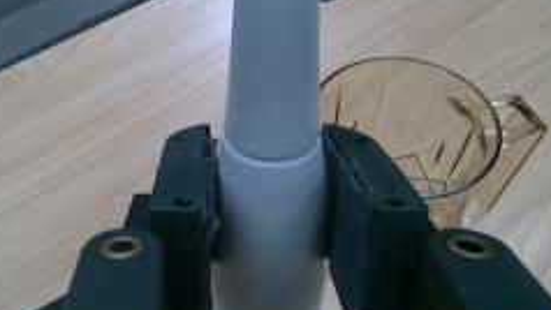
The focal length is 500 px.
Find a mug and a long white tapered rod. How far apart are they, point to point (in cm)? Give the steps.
Mug: at (459, 137), depth ~ 23.3 cm
Long white tapered rod: at (267, 274), depth ~ 9.4 cm
Difference in the image plane ~ 10.7 cm
Depth difference = 23.3 - 9.4 = 13.9 cm
Straight-line distance = sqrt(difference in the image plane**2 + depth difference**2) = sqrt(10.7**2 + 13.9**2) = 17.5 cm
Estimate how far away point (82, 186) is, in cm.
32.8
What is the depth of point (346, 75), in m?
0.232
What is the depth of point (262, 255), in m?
0.093
